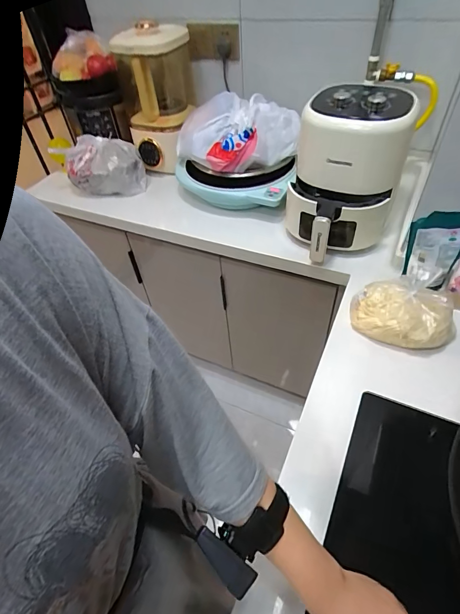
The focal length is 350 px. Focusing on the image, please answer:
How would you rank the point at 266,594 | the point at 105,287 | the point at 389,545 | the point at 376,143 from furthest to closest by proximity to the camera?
the point at 376,143 > the point at 389,545 > the point at 266,594 > the point at 105,287

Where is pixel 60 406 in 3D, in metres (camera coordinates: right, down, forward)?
(-0.108, 0.063, 0.226)

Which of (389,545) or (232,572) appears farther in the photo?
(389,545)

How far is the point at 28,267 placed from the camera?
8.52 inches

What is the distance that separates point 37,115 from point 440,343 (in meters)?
1.406

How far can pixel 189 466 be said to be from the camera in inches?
13.03

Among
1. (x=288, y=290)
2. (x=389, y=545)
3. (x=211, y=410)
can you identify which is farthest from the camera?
(x=288, y=290)

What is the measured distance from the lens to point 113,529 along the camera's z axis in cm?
25.4

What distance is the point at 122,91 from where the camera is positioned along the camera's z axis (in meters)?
1.062

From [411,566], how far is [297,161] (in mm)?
893

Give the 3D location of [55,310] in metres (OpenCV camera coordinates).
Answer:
(-0.113, 0.002, 0.229)

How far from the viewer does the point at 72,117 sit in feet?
3.563

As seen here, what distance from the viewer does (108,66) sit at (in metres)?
1.004

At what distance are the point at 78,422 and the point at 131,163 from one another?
3.173 feet

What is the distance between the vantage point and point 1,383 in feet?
0.653

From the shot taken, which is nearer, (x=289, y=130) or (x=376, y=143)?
(x=376, y=143)

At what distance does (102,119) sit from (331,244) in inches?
30.97

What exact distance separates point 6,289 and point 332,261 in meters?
0.755

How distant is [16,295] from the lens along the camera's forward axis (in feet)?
0.696

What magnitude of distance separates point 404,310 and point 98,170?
0.862m

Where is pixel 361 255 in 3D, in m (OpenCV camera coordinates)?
(0.317, -0.124, 0.854)

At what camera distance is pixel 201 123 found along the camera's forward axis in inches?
35.33

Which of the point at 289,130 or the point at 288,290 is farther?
the point at 288,290
